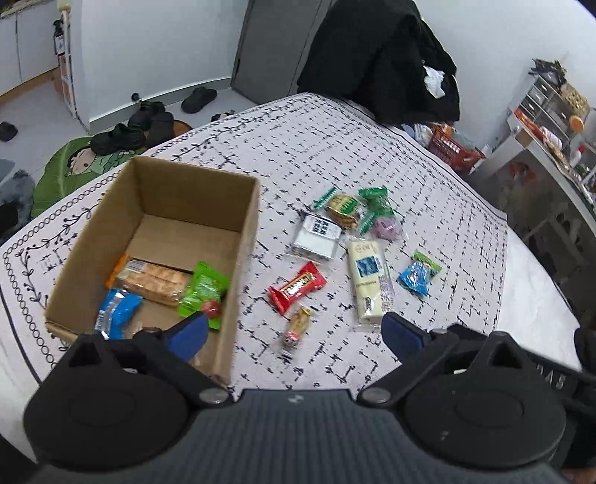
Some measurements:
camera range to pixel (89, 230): 7.9 inches
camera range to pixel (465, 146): 25.5 inches
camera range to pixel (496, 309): 14.9 inches
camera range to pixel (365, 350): 11.3 inches
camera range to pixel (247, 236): 9.4 inches
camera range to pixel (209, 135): 17.1 inches
